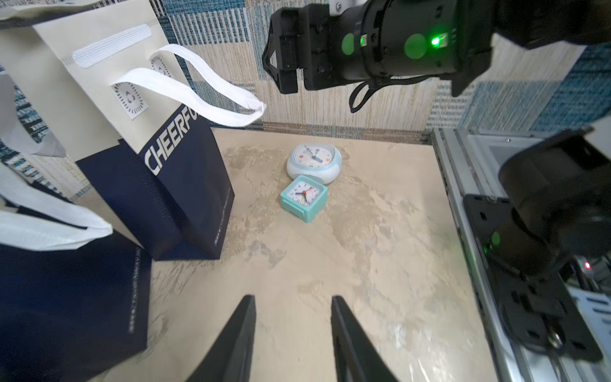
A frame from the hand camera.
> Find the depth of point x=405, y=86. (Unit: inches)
about 18.4 in
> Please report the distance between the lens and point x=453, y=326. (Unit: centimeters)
about 24.0 cm
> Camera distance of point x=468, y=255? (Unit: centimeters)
about 29.0 cm
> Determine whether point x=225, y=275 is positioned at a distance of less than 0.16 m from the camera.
no
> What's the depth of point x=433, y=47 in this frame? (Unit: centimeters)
about 14.4 cm
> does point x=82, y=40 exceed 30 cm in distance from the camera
no
